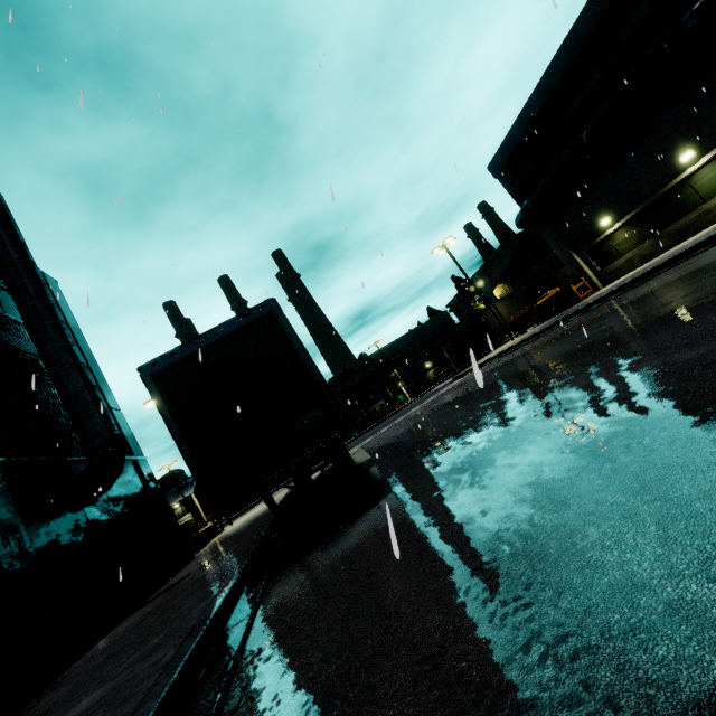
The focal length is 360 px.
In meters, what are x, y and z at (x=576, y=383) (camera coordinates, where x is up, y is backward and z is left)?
(-0.38, -5.40, -3.30)

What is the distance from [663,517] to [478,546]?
1.22 meters

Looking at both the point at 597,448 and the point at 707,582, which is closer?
the point at 707,582

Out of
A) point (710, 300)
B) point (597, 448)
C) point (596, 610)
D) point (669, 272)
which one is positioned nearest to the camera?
point (596, 610)

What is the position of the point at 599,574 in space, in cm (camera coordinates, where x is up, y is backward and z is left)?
(-105, -174, -117)

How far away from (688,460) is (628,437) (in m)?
0.73

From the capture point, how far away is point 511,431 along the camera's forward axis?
507cm

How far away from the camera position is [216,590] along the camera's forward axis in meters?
5.68

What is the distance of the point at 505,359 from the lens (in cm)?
1886

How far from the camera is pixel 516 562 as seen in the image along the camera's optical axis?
2.22 meters

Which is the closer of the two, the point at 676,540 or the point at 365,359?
the point at 676,540

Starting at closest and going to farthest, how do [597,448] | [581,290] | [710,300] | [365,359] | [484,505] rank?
1. [597,448]
2. [484,505]
3. [710,300]
4. [581,290]
5. [365,359]

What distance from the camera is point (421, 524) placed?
381cm

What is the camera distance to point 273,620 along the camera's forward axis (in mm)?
3775

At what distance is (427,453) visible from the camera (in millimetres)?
7293

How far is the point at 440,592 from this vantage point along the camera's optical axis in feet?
7.89

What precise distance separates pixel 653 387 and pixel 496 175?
24970 millimetres

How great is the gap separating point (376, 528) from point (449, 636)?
2750 millimetres

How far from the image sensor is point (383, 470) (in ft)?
28.7

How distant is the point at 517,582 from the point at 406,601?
89 centimetres

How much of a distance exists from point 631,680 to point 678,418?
213 cm

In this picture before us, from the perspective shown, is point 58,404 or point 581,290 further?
point 581,290

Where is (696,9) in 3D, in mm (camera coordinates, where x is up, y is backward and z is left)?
(12023, -12352, -11676)
